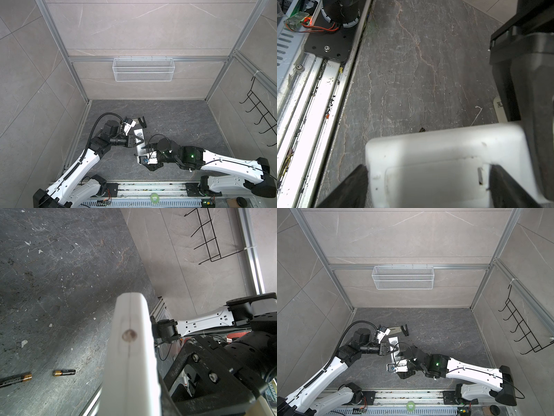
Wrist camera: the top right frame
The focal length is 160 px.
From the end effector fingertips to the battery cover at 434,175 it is 0.2 inches.
